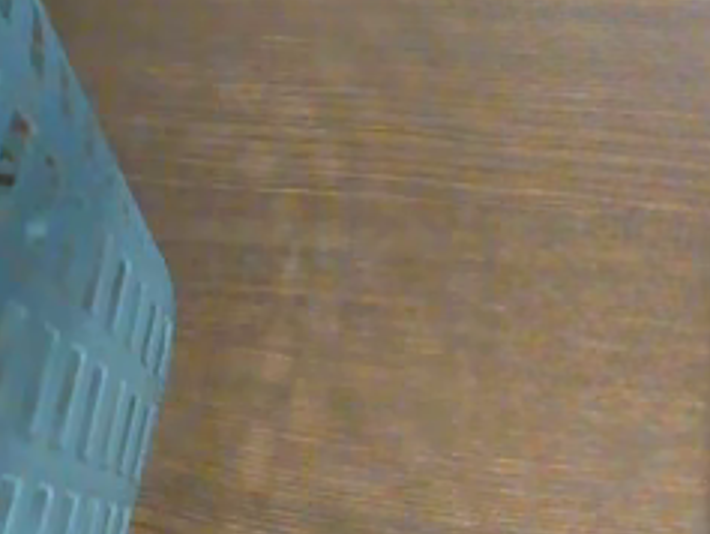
sensor-to-spot at <561, 199> distance (mm) ... 413
d(the spot at <340, 529>, the spot at <594, 442>) (mm) ... 102
depth diff the spot at <88, 1> - the spot at <340, 529> (mm) ... 96
nearer of the spot at <594, 442> and the spot at <85, 277> ... spot at <85, 277>
measured depth of the spot at <651, 442> (mm) ... 378
camera-to-spot at <193, 280> distance (mm) ... 422
